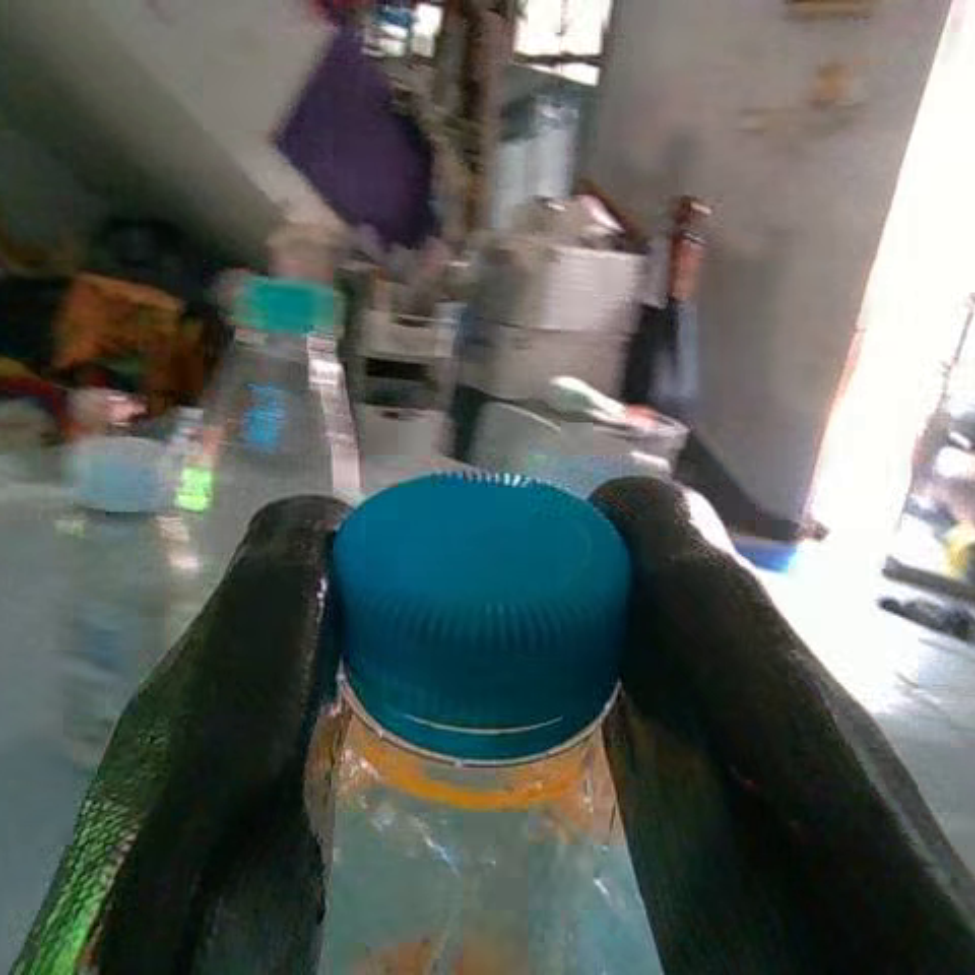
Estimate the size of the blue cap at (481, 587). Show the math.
Actual size: about 3.0 cm
Edge pixels: (481, 474), (481, 758)
Size in pixels = 758 - 474 = 284 px
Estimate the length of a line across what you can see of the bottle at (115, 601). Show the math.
Actual size: about 4.1 cm
Edge pixels: (68, 601), (170, 603)
Size in pixels = sqrt((170 - 68)^2 + (603 - 601)^2) = 102 px
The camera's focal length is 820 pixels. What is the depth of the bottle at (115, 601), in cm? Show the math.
Distance from the camera = focal length * actual size / size in pixels = 820 * 4.1 / 102 = 33.0 cm
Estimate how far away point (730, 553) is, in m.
0.08
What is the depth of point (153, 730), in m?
0.06
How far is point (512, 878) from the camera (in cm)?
10.2
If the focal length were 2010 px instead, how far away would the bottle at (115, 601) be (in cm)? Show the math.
Distance from the camera = focal length * actual size / size in pixels = 2010 * 4.1 / 102 = 80.8 cm
